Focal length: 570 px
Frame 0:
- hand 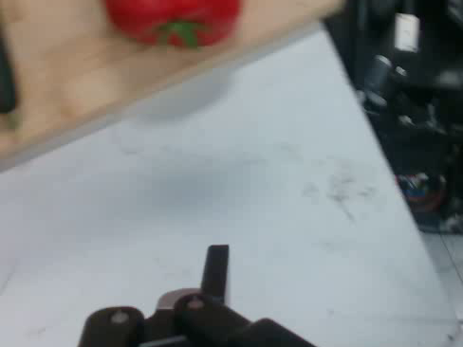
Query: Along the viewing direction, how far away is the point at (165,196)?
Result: 35.6 cm
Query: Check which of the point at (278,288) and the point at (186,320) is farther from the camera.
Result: the point at (278,288)
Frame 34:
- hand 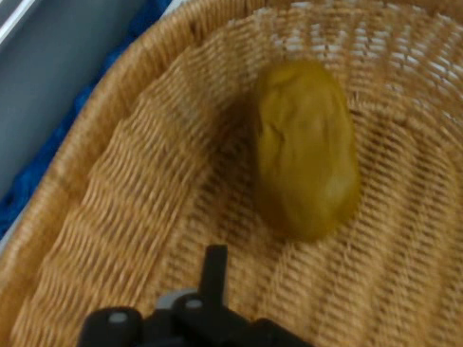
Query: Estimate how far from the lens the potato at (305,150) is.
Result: 26.1 cm
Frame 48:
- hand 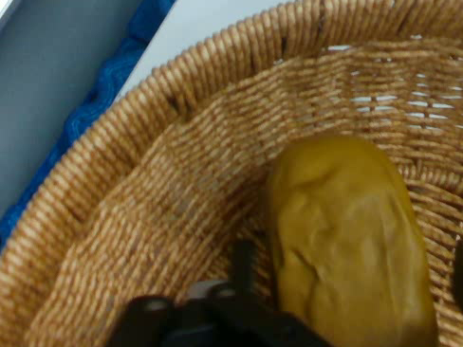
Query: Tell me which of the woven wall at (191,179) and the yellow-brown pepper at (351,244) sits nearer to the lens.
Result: the yellow-brown pepper
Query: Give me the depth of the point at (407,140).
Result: 22.8 cm
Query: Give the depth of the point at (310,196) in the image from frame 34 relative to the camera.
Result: 25.7 cm
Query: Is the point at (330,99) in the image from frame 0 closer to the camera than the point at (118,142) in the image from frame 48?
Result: no
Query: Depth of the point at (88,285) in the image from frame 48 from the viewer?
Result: 19.9 cm
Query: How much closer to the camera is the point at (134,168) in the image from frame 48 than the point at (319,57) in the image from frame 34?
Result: 13.2 cm
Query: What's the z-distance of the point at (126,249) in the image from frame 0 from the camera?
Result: 35.2 cm
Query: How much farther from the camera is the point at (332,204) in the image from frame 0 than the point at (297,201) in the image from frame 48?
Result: 17.6 cm
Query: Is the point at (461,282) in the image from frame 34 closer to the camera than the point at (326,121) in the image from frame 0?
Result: yes
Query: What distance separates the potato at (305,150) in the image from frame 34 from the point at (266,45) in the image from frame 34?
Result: 8.0 cm
